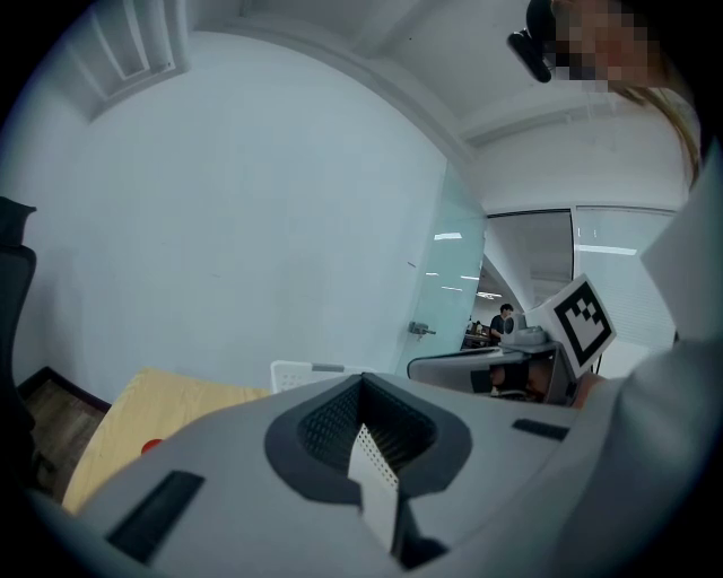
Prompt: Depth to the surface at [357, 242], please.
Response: 0.930 m

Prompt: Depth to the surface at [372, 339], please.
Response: 1.066 m

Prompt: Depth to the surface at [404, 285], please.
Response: 1.153 m

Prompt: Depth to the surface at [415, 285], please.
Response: 1.203 m

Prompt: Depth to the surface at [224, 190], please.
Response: 0.565 m

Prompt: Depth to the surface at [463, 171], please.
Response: 1.777 m

